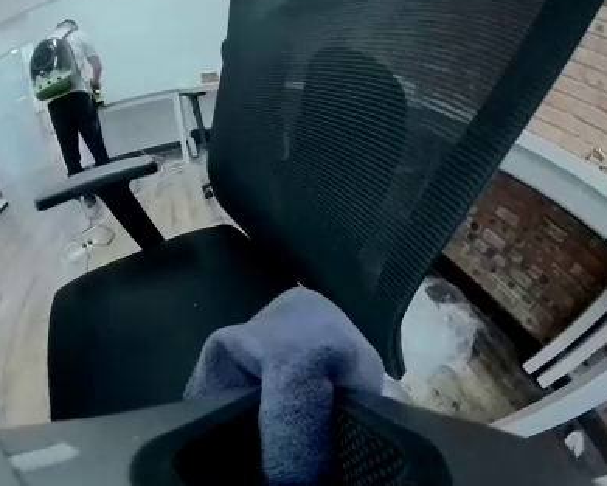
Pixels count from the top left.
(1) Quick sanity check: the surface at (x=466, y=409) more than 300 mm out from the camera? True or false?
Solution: True.
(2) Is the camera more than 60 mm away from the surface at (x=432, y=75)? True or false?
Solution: True.
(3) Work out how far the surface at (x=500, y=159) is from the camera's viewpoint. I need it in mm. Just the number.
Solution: 120
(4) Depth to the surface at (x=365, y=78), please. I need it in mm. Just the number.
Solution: 176
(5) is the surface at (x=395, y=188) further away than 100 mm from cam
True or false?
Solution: True.
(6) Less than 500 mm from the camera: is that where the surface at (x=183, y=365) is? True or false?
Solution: True.
